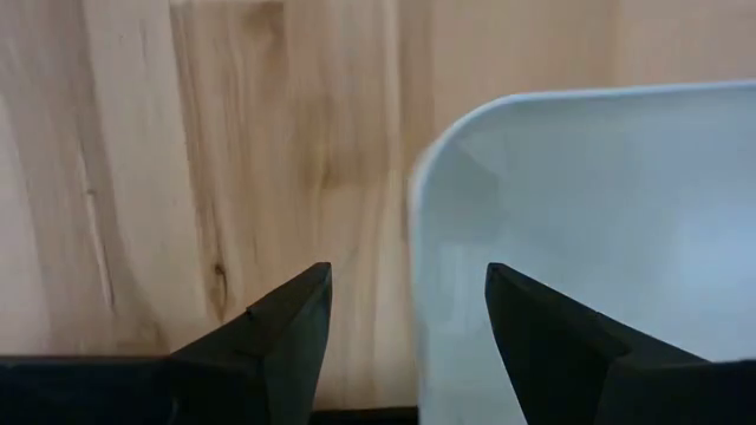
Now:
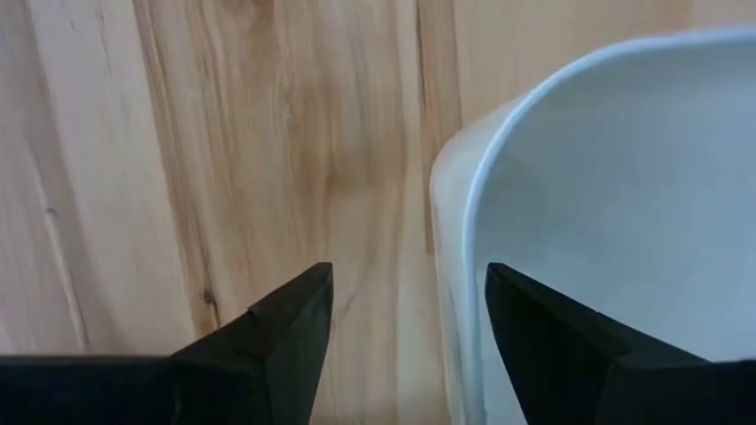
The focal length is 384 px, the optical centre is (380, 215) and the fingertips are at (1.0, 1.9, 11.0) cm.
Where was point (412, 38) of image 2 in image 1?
[395, 63]
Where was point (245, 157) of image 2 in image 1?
[256, 155]
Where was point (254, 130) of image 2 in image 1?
[265, 133]
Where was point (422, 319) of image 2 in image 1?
[397, 294]
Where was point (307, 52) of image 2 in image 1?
[312, 72]
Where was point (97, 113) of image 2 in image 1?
[135, 112]
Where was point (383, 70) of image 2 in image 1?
[372, 88]
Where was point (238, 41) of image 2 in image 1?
[256, 61]
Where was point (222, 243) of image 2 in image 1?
[233, 225]
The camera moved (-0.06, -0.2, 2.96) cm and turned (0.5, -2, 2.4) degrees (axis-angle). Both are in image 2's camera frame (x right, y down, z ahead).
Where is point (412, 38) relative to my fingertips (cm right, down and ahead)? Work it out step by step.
Match in image 1: (395, 63)
Lens distortion: small
Corrected for the turn = (395, 63) rotated by (-0.5, 2, -2.4) degrees = (402, 66)
Parallax in y = 66 - 38 = 28 px
Pixels from centre = 66 - 215 = -149 px
Depth = (focal length * move down - pixels from centre * move ahead) / parallax = (384 * (-0.2) - (-149) * 2.96) / 28 = (-76.8 - (-441.04)) / 28 = 364.24 / 28 = 13.0 cm
Right of the camera = (x - centre x) * depth / focal length = (412 - 380) * 13.0 / 384 = 1.1 cm
Down from the camera = (y - centre y) * depth / focal length = (38 - 215) * 13.0 / 384 = -6.0 cm
From the fingertips = (right, down, depth) - fingertips = (1.1, -6.0, 13.0) - (1.0, 1.9, 11.0) = (0.1, -7.9, 2.0) cm
Between the fingers? no
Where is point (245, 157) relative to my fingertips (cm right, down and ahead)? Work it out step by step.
Match in image 1: (256, 155)
Lens distortion: small
Corrected for the turn = (256, 155) rotated by (-0.5, 2, -2.4) degrees = (268, 164)
Parallax in x = 268 - 245 = 23 px
Pixels from centre = 268 - 380 = -112 px
Depth = (focal length * move right - pixels from centre * move ahead) / parallax = (384 * (-0.06) - (-112) * 2.96) / 23 = (-23.04 - (-331.52)) / 23 = 308.48 / 23 = 13.4 cm
Right of the camera = (x - centre x) * depth / focal length = (245 - 380) * 13.4 / 384 = -4.7 cm
Down from the camera = (y - centre y) * depth / focal length = (157 - 215) * 13.4 / 384 = -2.0 cm
From the fingertips = (right, down, depth) - fingertips = (-4.7, -2.0, 13.4) - (1.0, 1.9, 11.0) = (-5.7, -3.9, 2.4) cm
Between the fingers? no
